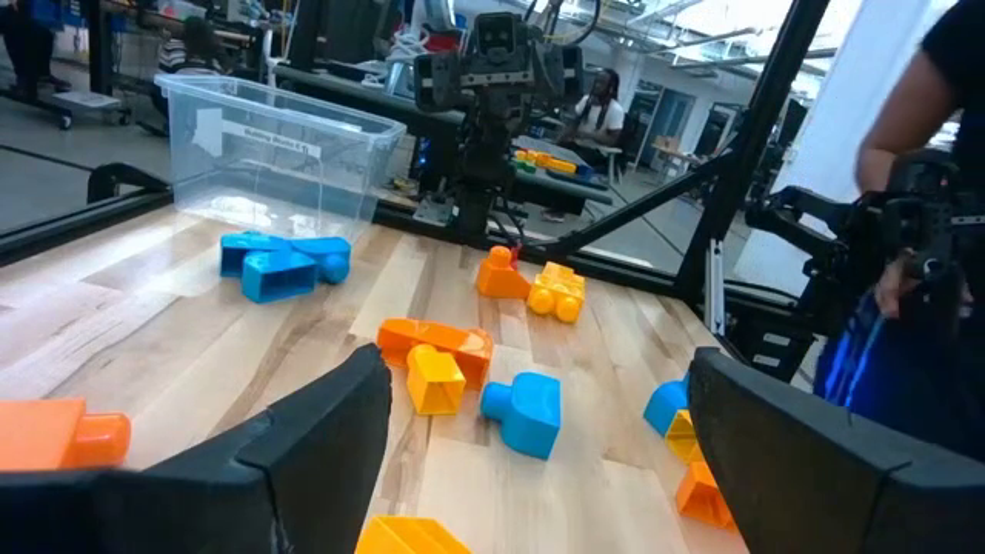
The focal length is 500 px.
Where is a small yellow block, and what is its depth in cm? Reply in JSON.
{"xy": [436, 379], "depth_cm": 36.0}
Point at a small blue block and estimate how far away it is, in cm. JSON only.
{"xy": [330, 251], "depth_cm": 51.5}
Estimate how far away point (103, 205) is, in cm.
51.5
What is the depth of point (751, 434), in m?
0.082
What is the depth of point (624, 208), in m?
0.766
